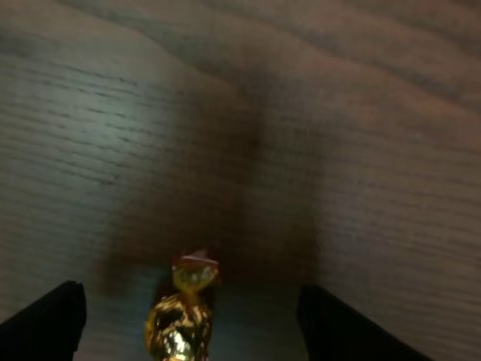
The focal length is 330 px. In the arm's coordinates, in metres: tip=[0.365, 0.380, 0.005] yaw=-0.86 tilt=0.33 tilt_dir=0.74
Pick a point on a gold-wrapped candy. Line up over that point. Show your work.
Gold-wrapped candy: pixel (181, 311)
Going straight down, the gripper lands at: (196, 284)
Error right in the image ≈ -0.004 m
Error up in the image ≈ -0.007 m
Image right, in the arm's axes = (cos(yaw), sin(yaw)) = (cos(-0.86), sin(-0.86)) = (0.652, -0.758)
Image up, in the arm's axes = (-sin(yaw), cos(yaw)) = (0.758, 0.652)
Move = error right × image right + error up × image up = -0.004 × (0.652, -0.758) + (-0.007) × (0.758, 0.652) = (-0.008, -0.002) m
Goal = tip + move = (0.365, 0.380) + (-0.008, -0.002) = (0.357, 0.378) m
Distance to move = √((-0.008)² + (-0.002)²) = 0.008 m
Lined up to begin with (within 0.02 m)? 0.008 < 0.02, so yes
